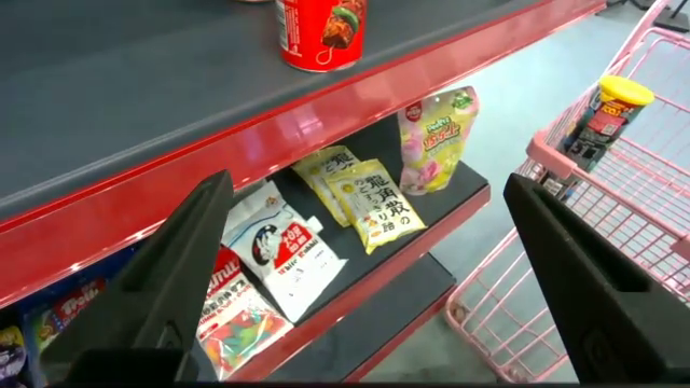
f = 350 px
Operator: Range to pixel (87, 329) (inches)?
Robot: 3.0 inches.
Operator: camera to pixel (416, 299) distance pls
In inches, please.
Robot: 40.1 inches.
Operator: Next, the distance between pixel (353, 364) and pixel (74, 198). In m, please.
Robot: 0.856 meters.
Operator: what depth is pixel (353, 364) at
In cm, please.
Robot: 91.6 centimeters.
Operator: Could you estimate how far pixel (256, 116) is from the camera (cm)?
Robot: 23.6 centimeters.
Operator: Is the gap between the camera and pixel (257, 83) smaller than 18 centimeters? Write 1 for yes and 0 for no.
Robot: 0
